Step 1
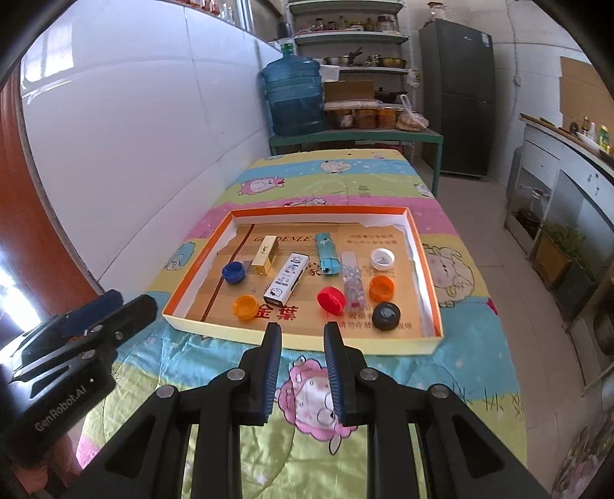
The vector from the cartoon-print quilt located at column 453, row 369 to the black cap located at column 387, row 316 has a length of 91mm.
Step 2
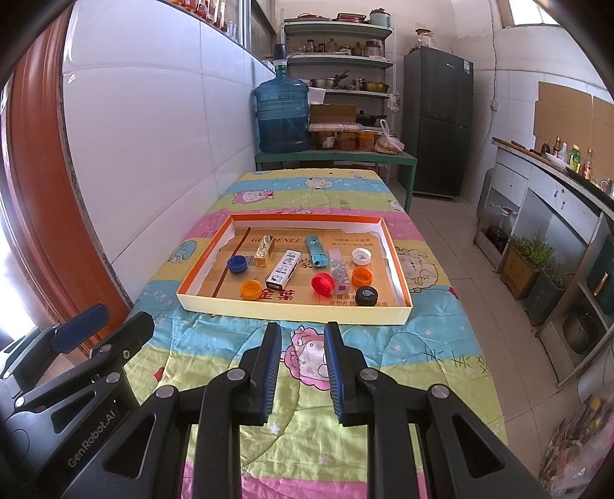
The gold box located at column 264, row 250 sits 368mm from the camera.
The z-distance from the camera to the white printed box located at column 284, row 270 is 341mm.
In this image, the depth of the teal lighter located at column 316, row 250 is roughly 373mm.
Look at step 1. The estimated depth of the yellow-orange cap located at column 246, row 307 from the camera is 265mm.
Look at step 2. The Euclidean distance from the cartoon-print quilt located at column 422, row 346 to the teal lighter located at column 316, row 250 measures 214mm.
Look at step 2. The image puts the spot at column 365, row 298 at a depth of 294mm.
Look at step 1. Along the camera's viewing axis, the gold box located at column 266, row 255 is 307mm out.
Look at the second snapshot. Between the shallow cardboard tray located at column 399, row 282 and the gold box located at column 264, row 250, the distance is 209mm.
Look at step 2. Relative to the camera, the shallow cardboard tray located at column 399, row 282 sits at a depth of 307mm.
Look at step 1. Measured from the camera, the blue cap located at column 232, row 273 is 308mm away.
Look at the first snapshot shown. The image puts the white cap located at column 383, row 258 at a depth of 299mm.
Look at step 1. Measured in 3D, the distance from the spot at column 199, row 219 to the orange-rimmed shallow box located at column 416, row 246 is 442mm.
